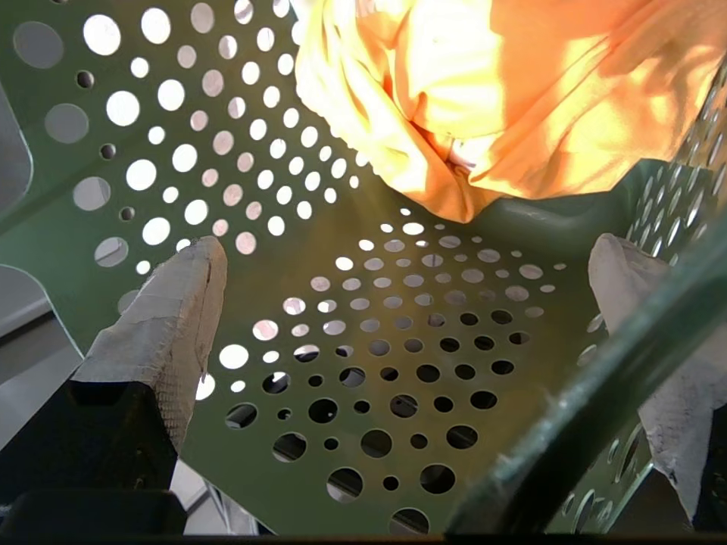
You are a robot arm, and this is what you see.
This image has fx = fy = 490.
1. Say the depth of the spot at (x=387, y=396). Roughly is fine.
26 centimeters
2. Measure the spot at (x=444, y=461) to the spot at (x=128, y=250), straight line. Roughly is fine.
19 centimeters
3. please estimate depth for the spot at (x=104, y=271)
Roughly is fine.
24 centimeters
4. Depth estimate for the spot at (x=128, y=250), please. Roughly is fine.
25 centimeters
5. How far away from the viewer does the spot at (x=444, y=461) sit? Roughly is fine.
23 centimeters
